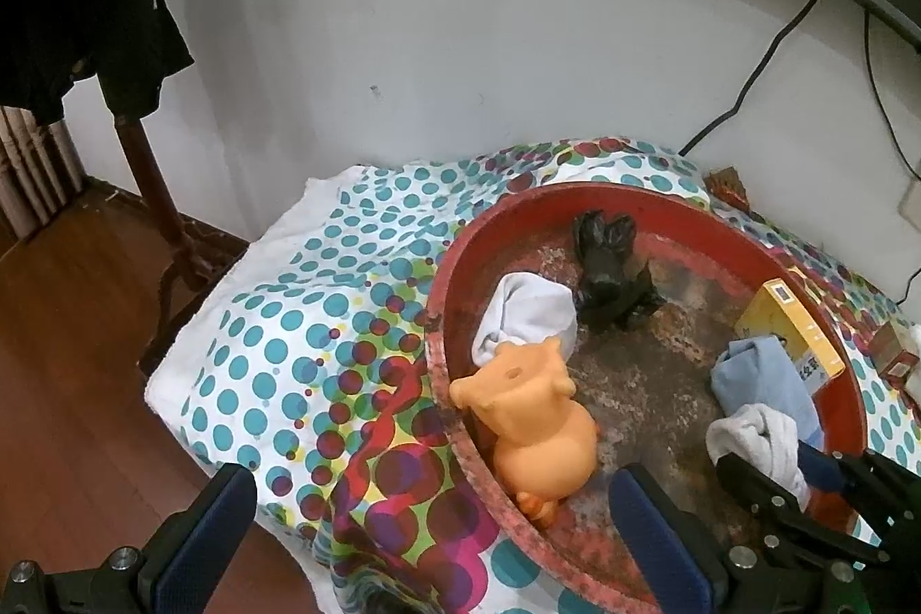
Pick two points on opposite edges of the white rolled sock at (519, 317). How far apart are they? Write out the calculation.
True span ≈ 5.1 cm
Edge pixels: (481, 320), (576, 315)
Span in pixels = √((576 − 481)² + (320 − 315)²) = 95 px
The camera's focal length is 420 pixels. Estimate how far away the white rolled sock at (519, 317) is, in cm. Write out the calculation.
Depth = focal length × true span / span in pixels = 420 × 5.1 / 95 = 22.5 cm
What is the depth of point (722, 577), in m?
0.056
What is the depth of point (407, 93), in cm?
53.8
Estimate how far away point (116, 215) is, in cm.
141.8
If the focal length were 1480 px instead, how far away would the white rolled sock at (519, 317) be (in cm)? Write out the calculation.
Depth = focal length × true span / span in pixels = 1480 × 5.1 / 95 = 79.5 cm
